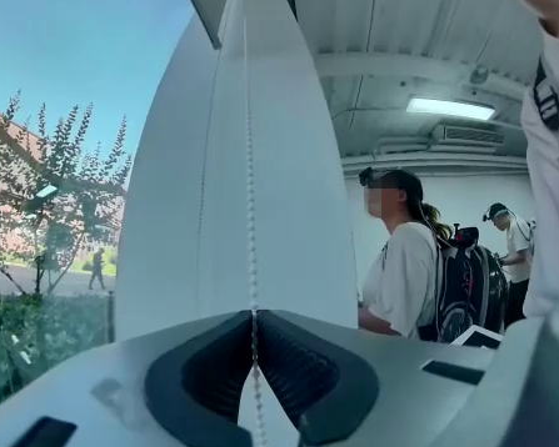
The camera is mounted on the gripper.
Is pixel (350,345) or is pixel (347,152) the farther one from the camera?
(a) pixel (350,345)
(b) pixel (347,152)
b
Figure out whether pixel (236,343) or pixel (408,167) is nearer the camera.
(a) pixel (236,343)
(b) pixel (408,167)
a
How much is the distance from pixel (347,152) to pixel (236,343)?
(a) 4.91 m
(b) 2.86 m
b
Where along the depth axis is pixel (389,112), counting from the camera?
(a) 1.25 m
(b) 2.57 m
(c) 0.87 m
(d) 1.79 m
d
